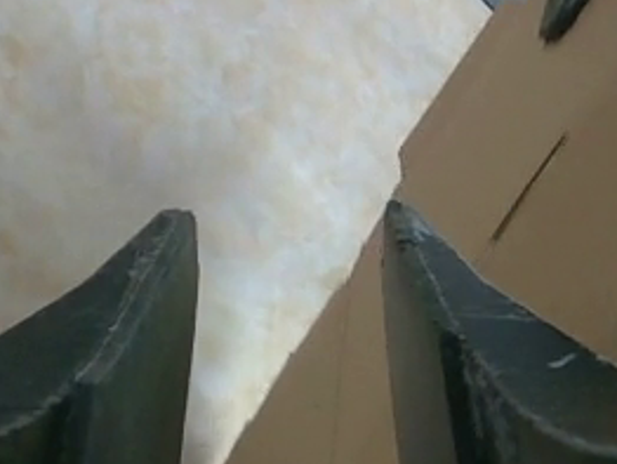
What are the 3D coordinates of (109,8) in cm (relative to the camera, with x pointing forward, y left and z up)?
(54.2, 12.1, 13.5)

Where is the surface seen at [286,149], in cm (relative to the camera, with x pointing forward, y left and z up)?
(59.7, 1.5, 5.4)

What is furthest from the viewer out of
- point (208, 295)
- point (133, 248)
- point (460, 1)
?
point (460, 1)

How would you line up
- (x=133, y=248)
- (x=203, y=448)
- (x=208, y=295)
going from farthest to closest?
(x=208, y=295) → (x=203, y=448) → (x=133, y=248)

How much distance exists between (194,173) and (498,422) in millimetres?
480

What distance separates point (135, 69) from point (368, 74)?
0.683 ft

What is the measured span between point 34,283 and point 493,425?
407mm

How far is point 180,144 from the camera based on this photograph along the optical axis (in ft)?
1.768

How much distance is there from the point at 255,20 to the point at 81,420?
1.884ft

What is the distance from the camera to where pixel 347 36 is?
68.6 centimetres

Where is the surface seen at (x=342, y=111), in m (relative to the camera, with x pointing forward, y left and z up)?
(0.648, -0.024, 0.085)

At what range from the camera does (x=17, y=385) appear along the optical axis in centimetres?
8.0

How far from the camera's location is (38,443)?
62 millimetres

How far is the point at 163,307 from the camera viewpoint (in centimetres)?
11.0

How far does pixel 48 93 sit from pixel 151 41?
0.087m

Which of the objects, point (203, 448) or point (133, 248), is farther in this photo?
point (203, 448)

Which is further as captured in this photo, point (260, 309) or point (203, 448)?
point (260, 309)

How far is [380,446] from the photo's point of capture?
0.226 meters

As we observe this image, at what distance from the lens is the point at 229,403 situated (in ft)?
1.631

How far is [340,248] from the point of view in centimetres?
59.4

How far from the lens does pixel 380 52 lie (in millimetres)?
705
